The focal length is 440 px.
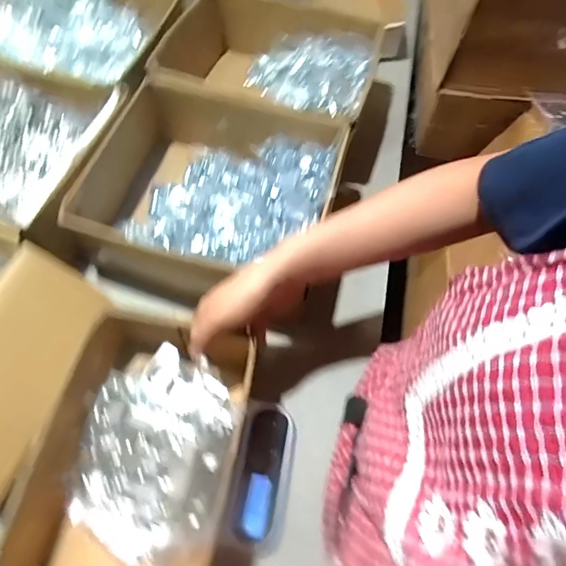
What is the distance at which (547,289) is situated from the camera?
215 millimetres

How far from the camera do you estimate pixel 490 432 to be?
0.726 ft

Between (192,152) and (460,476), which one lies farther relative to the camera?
(192,152)

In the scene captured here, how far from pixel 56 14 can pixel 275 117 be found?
0.451 m

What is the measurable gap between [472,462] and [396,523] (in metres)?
0.069

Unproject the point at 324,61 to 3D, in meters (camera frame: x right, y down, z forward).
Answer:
(0.067, -0.361, 0.698)

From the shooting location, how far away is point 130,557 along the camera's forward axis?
0.402m

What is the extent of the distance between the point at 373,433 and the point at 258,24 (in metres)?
0.737

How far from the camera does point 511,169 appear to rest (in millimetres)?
351

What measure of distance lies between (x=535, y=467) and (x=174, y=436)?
11.96 inches

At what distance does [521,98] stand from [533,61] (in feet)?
0.188

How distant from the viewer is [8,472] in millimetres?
429

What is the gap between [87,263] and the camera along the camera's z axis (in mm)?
588

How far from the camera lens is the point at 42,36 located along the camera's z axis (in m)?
0.687

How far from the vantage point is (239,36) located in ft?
2.677

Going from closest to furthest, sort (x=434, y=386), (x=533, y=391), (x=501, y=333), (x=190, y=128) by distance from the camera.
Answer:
(x=533, y=391)
(x=501, y=333)
(x=434, y=386)
(x=190, y=128)

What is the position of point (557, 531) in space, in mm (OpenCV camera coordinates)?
(106, 96, 181)

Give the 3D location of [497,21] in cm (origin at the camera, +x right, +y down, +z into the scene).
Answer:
(30.2, -36.9, 61.1)

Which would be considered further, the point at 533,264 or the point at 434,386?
the point at 434,386

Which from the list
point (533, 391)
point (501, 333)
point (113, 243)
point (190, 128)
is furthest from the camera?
point (190, 128)

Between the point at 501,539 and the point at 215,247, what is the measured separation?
0.393 metres

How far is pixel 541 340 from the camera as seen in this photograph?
207mm

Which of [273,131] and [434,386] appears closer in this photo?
[434,386]
